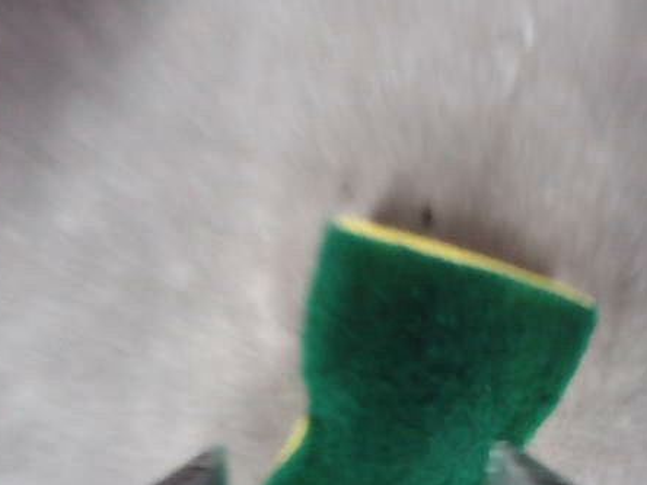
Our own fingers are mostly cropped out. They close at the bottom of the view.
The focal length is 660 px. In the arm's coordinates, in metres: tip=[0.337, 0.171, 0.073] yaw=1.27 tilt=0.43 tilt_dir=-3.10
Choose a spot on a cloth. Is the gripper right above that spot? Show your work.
Cloth: at (416, 442)
Where the gripper would land: (375, 449)
Offset right in the picture ≈ 0.010 m
Offset up in the picture ≈ 0.002 m
Picture right, in the arm's axes = (cos(yaw), sin(yaw)) = (cos(1.27), sin(1.27)) = (0.296, 0.955)
Picture up, in the arm's axes = (-sin(yaw), cos(yaw)) = (-0.955, 0.296)
Move = offset right × picture right + offset up × picture up = 0.010 × (0.296, 0.955) + 0.002 × (-0.955, 0.296) = (0.001, 0.010) m
Target = tip + move = (0.337, 0.171) + (0.001, 0.010) = (0.338, 0.181) m
Distance to move = √(0.001² + 0.010²) = 0.010 m
Lined up (within 0.02 m)? 0.010 < 0.02, so yes
